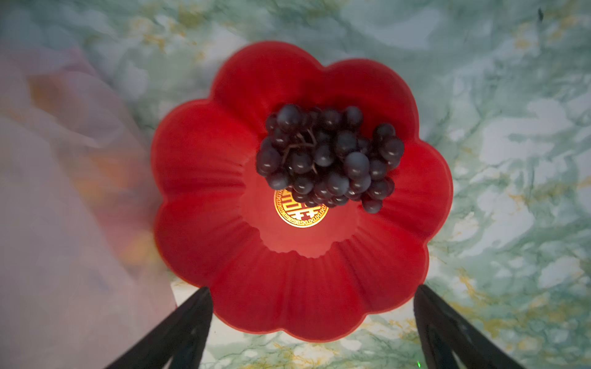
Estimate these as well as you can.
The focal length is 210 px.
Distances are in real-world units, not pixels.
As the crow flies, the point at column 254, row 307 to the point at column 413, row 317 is 0.203 m.
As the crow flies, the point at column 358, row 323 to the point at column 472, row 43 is 0.270 m.
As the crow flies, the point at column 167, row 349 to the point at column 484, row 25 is 0.304 m.
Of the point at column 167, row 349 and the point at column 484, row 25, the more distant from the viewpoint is the point at column 484, row 25.
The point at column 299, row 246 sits 0.237 m from the camera.
